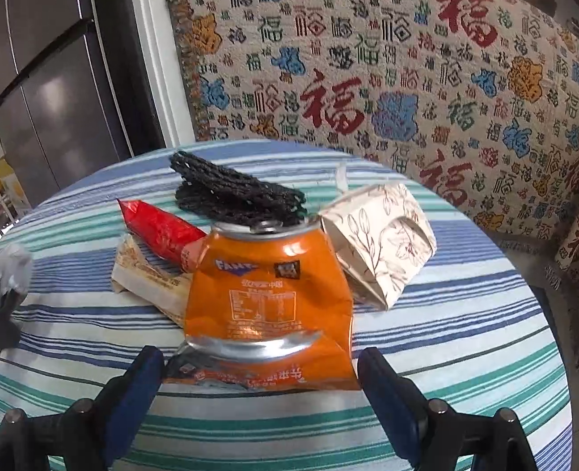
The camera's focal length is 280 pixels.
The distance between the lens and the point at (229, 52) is 0.429m.
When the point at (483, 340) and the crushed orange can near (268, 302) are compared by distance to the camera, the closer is the crushed orange can near (268, 302).
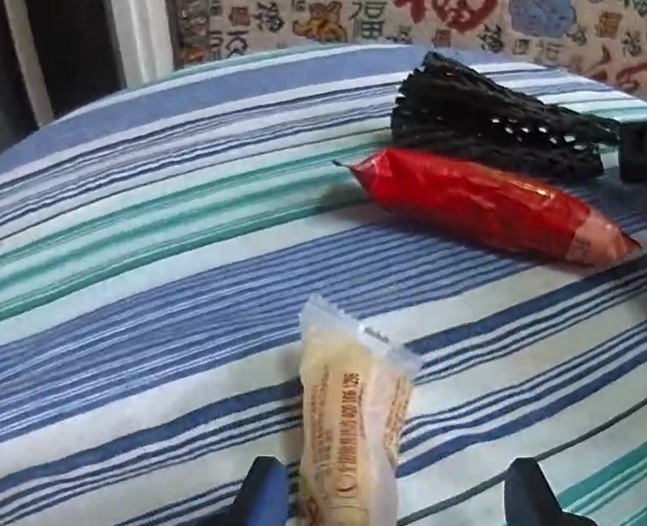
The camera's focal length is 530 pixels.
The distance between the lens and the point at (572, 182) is 0.257m.
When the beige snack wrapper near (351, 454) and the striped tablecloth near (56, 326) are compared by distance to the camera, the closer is the beige snack wrapper.
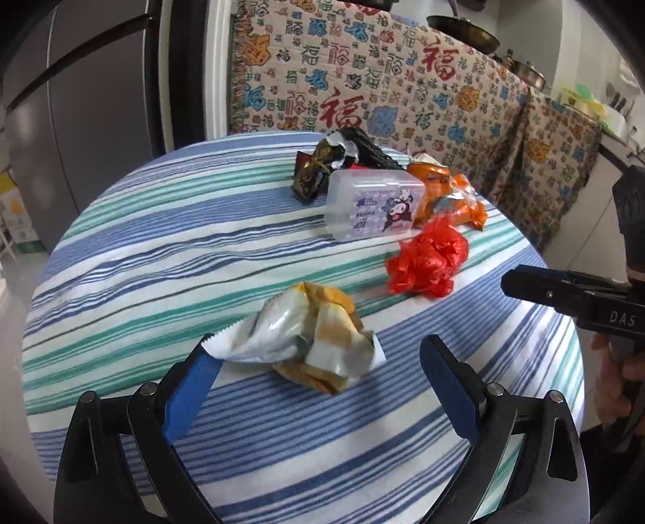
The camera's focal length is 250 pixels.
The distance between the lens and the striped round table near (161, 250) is 0.188m.
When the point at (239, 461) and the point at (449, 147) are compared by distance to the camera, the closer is the point at (239, 461).
